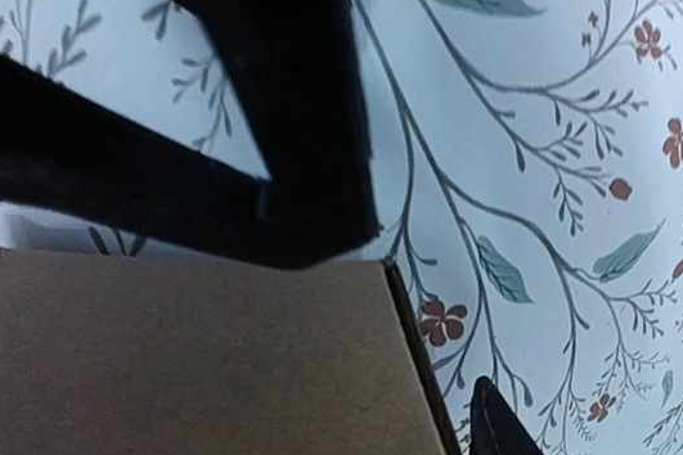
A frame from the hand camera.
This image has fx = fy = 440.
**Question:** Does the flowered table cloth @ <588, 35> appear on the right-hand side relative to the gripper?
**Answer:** yes

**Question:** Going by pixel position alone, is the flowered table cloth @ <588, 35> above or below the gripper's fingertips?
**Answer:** In the picture, the flowered table cloth @ <588, 35> is above the gripper's fingertips.

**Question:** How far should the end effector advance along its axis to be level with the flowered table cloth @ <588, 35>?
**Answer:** 54 mm along the approach axis.

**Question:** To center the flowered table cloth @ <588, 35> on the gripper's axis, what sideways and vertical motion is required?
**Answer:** You'd move 50 mm right and 75 mm up.

